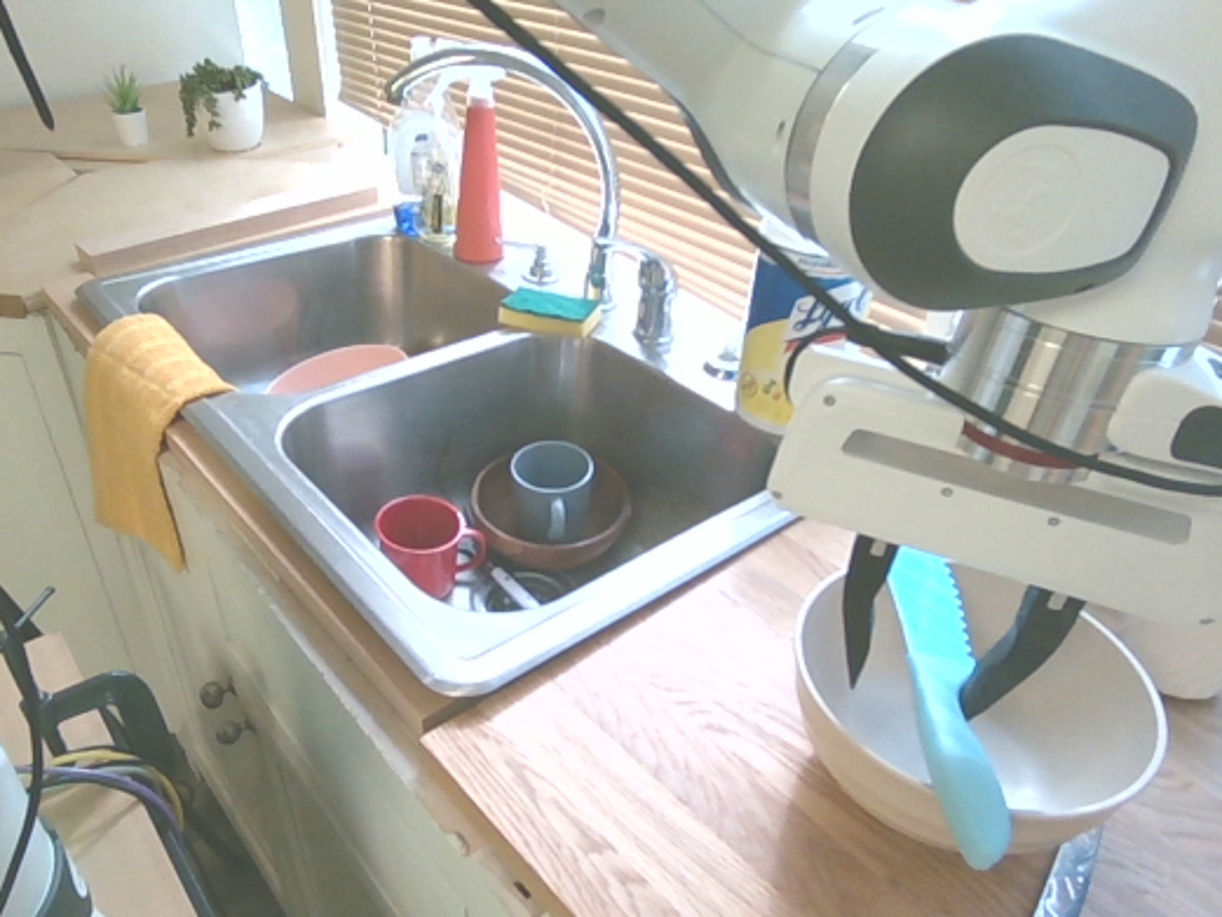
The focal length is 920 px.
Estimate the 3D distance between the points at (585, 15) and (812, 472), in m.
0.221
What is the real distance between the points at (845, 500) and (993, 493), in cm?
6.1
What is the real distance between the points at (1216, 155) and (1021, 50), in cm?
8.7
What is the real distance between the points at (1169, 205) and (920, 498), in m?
0.157
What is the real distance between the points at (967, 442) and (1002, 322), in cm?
6.0
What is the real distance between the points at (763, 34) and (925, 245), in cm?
12.6
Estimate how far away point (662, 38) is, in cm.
35.3
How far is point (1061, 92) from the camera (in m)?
0.262
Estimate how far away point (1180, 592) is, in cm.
38.4
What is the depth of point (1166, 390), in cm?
33.5
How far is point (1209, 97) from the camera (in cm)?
28.5
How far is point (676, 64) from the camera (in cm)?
36.3
